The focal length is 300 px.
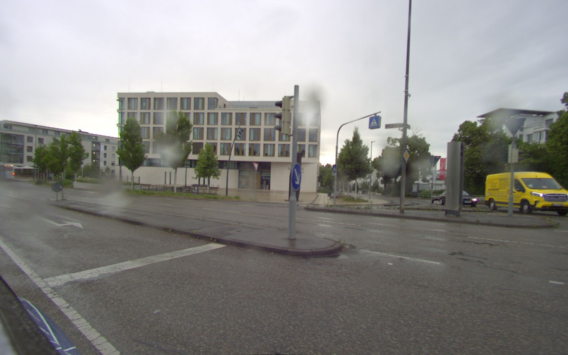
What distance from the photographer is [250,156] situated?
211 ft

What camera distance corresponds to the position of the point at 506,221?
9986 millimetres

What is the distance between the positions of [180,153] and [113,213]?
686 inches

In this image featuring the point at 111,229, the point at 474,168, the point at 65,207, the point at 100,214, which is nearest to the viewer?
the point at 111,229

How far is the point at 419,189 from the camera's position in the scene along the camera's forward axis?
67869 millimetres

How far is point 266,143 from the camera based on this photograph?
2539 inches

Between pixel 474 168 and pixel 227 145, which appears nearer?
pixel 474 168

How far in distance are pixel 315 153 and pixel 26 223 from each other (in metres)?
55.9

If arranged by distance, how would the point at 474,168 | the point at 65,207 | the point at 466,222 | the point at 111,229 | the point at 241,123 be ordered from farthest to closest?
the point at 241,123
the point at 474,168
the point at 65,207
the point at 466,222
the point at 111,229

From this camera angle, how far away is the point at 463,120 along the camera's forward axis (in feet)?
138

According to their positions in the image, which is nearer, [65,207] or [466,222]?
[466,222]

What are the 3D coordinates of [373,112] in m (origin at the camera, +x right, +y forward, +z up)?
(6.50, 20.51, 4.31)

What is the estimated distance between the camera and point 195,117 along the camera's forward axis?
2612 inches

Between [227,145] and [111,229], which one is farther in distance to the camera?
[227,145]

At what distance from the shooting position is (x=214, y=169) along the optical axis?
43241 mm

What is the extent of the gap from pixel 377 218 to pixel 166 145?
22.1 m

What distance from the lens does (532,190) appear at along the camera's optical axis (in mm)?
16254

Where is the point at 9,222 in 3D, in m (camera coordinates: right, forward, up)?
(-9.47, 10.35, -1.55)

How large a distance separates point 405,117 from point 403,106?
18.3 inches

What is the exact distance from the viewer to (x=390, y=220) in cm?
1072

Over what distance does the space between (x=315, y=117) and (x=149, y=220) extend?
55.8 meters

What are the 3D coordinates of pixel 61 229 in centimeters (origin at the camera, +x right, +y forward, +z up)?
(-641, 868, -152)

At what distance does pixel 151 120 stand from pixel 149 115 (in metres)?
1.50
